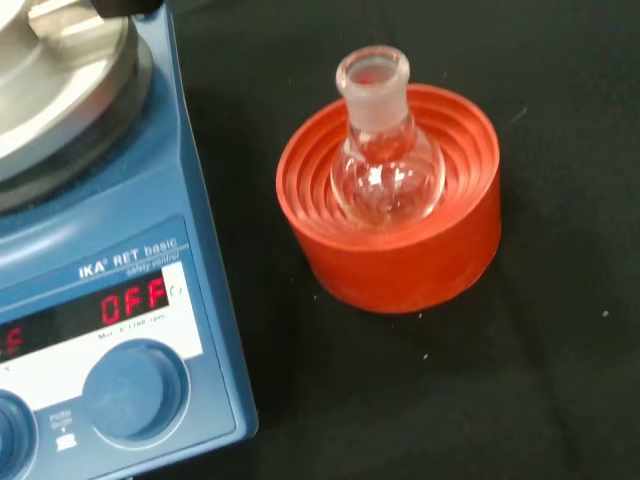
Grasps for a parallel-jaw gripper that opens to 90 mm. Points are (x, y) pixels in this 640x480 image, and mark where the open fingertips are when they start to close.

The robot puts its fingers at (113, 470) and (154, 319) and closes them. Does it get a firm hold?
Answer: Yes

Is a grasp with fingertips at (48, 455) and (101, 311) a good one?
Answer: No

